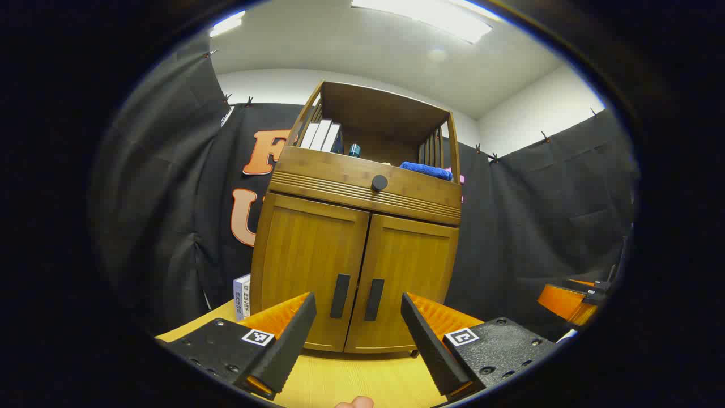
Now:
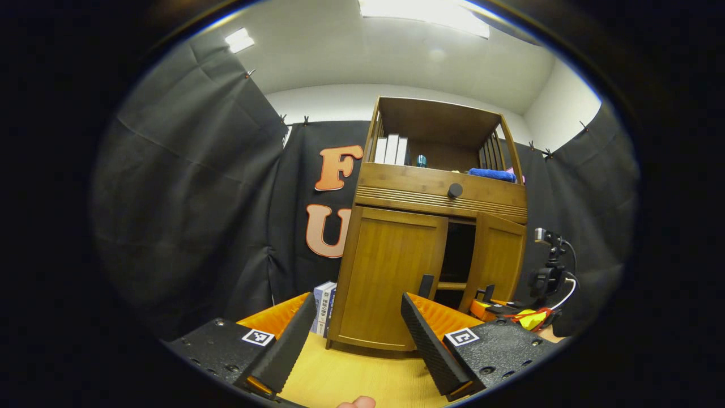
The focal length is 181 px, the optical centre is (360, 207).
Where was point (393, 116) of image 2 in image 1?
[335, 102]
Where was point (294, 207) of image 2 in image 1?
[222, 190]
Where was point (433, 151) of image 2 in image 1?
[369, 141]
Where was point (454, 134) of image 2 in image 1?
[395, 127]
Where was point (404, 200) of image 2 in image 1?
[322, 190]
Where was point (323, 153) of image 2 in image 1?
[257, 135]
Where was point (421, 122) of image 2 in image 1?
[362, 112]
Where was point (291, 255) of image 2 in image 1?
[218, 243]
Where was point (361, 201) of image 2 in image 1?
[275, 187]
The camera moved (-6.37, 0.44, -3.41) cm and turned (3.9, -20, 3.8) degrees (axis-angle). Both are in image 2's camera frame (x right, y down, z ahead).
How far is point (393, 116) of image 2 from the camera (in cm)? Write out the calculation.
In image 1: (335, 102)
Lens distortion: too large to triangulate
Depth by eye ≈ 80.9 cm
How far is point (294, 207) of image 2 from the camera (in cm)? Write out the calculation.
In image 1: (222, 190)
Lens distortion: too large to triangulate
Depth by eye ≈ 108.6 cm
